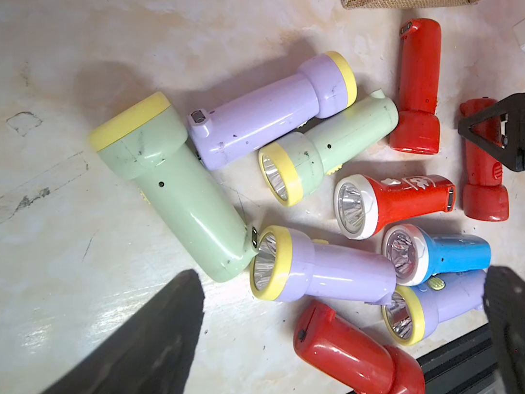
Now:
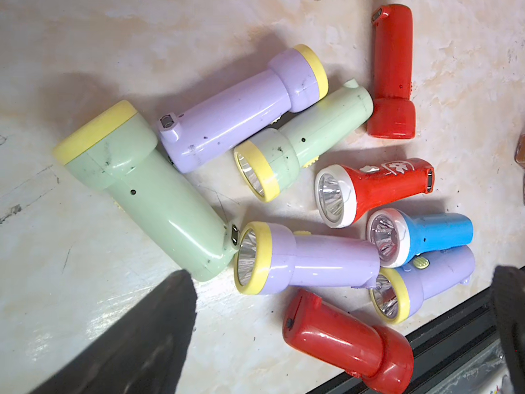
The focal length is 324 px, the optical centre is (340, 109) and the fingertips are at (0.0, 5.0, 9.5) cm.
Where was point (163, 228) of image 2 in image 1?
[187, 224]
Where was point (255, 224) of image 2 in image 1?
[275, 228]
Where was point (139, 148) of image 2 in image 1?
[170, 141]
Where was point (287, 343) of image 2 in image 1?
[297, 355]
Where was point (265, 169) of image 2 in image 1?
[291, 172]
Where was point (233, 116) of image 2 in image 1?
[263, 116]
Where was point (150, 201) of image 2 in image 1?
[176, 195]
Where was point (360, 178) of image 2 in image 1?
[382, 190]
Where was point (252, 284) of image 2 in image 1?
[270, 290]
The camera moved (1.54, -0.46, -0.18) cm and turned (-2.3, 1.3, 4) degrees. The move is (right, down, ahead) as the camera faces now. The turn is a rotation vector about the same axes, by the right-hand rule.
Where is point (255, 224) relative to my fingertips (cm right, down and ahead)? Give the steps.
In image 1: (275, 228)
Lens distortion: small
With the camera's turn undone = (275, 228) rotated by (2.3, -1.3, -4) degrees = (276, 218)
Parallax in x = 276 - 255 = 21 px
Pixels from centre = 276 - 340 = -64 px
Depth = (focal length * move right - pixels from centre * move ahead) / parallax = (324 * 1.54 - (-64) * (-0.18)) / 21 = (498.96 - 11.52) / 21 = 487.44 / 21 = 23.2 cm
Right of the camera ≈ -6.1 cm
Down from the camera ≈ 7.7 cm
From the fingertips = (right, down, depth) - fingertips = (-6.1, 7.7, 23.2) - (0.0, 5.0, 9.5) = (-6.1, 2.7, 13.7) cm
Would closing now pinch that exact spot? no
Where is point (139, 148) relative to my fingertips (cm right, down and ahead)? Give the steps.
In image 1: (170, 141)
Lens distortion: small
With the camera's turn undone = (170, 141) rotated by (2.3, -1.3, -4) degrees = (163, 140)
Parallax in x = 163 - 139 = 24 px
Pixels from centre = 163 - 340 = -177 px
Depth = (focal length * move right - pixels from centre * move ahead) / parallax = (324 * 1.54 - (-177) * (-0.18)) / 24 = (498.96 - 31.86) / 24 = 467.1 / 24 = 19.5 cm
Right of the camera = (x - centre x) * depth / focal length = (139 - 340) * 19.5 / 324 = -12.1 cm
Down from the camera = (y - centre y) * depth / focal length = (148 - 109) * 19.5 / 324 = 2.3 cm
From the fingertips = (right, down, depth) - fingertips = (-12.1, 2.3, 19.5) - (0.0, 5.0, 9.5) = (-12.1, -2.7, 10.0) cm
Would closing now pinch that exact spot? no
